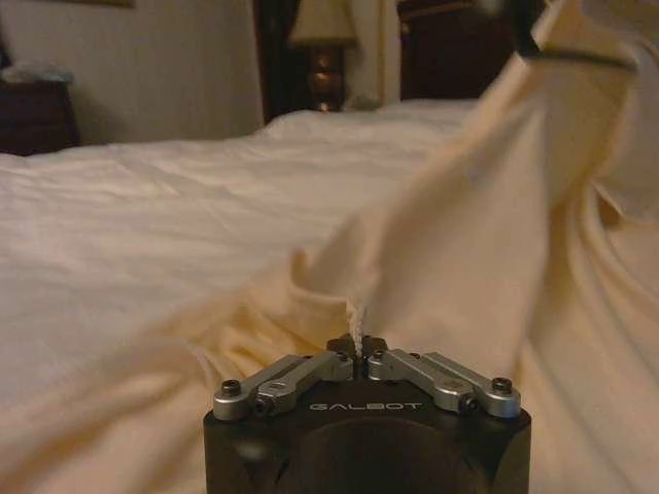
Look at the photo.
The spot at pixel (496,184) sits 0.33 meters from the camera.
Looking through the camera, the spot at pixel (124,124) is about 3.15 meters away.
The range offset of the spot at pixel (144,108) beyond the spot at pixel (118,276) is 2.80 meters.
